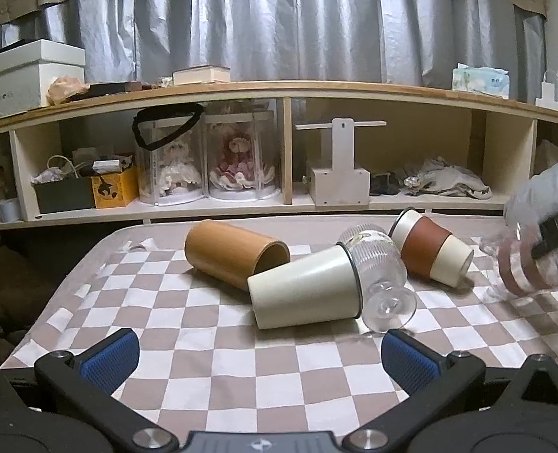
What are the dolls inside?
Clear display cases
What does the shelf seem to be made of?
Wood
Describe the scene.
Several cups and a clear glass lie on their sides on a checkered tablecloth, with gripper fingers in the foreground. Behind them is a shelf holding dolls in clear cases, a white stand and assorted items. Silvery grey curtains hang at the back.
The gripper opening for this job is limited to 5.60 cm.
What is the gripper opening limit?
5.60 cm
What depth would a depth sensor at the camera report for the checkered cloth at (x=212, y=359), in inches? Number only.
12.9
